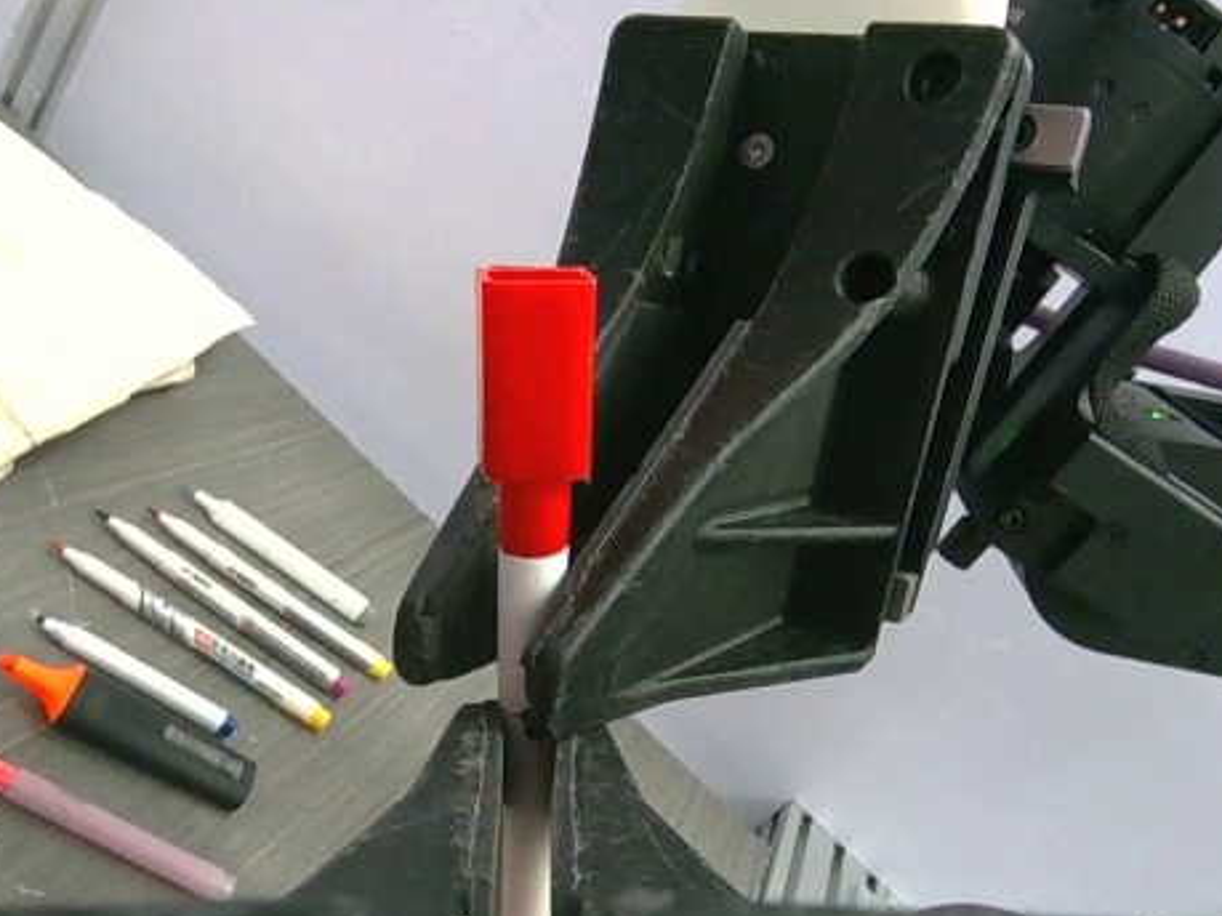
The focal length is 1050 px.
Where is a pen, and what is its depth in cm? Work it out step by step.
Pixel: (278, 690)
Edges: (53, 542), (326, 722)
Size in pixels = sqrt((326 - 53)**2 + (722 - 542)**2) = 327 px
Actual size ~ 13.5 cm
Distance = focal length * actual size / size in pixels = 1050 * 13.5 / 327 = 43.3 cm
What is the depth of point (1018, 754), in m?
0.65
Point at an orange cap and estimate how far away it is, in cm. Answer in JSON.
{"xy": [51, 685], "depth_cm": 36.4}
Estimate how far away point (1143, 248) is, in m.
0.23
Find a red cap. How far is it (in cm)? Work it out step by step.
Pixel: (539, 312)
Edges: (537, 267), (537, 555)
Size in pixels = 555 - 267 = 288 px
Actual size ~ 3.4 cm
Distance = focal length * actual size / size in pixels = 1050 * 3.4 / 288 = 12.4 cm
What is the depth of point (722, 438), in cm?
14.4
